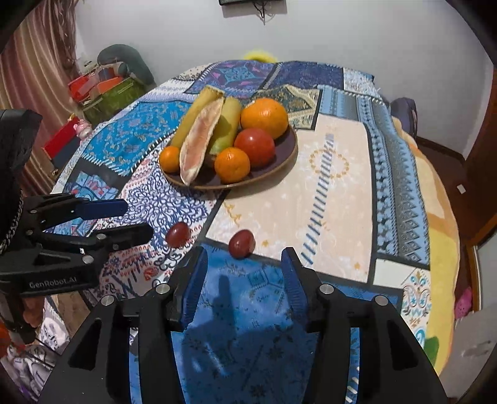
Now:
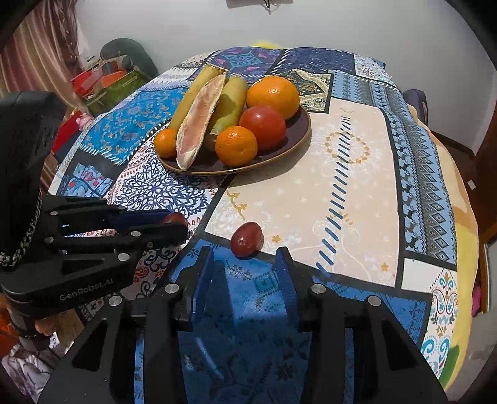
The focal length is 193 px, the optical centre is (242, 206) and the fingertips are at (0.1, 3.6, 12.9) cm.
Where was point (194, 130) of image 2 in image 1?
[196, 149]
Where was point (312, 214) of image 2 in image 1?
[295, 223]
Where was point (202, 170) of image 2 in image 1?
[203, 185]
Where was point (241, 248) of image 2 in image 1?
[237, 250]
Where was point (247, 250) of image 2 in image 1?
[242, 252]
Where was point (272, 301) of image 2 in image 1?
[263, 293]
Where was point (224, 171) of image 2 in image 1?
[222, 186]
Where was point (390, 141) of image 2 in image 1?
[370, 156]
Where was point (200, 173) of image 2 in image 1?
[201, 187]
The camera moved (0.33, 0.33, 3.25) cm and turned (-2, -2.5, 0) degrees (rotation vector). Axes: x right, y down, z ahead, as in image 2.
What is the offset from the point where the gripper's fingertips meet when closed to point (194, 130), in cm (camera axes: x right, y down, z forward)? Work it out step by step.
Same point in image 1: (196, 149)
Lens distortion: too large to triangulate
Estimated depth ≈ 17.2 cm
Right of the camera ≈ -4.6 cm
Down from the camera ≈ -7.3 cm
From the fingertips = (right, down, depth) - fingertips = (-4.6, -7.3, 17.2) - (0.1, 3.6, 12.9) = (-4.7, -10.9, 4.3) cm
Would closing now pinch that exact spot? no
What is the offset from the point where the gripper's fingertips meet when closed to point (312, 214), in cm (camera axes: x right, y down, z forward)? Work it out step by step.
Same point in image 1: (295, 223)
Lens distortion: small
Corrected for the turn = (295, 223) rotated by (2, 2.5, 0) degrees = (304, 216)
Shift in x = 304 - 312 = -8 px, too small to triangulate
Estimated depth ≈ 15.2 cm
Right of the camera ≈ 5.7 cm
Down from the camera ≈ 0.7 cm
From the fingertips = (right, down, depth) - fingertips = (5.7, 0.7, 15.2) - (0.1, 3.6, 12.9) = (5.6, -2.9, 2.3) cm
Would closing now pinch that exact spot? no
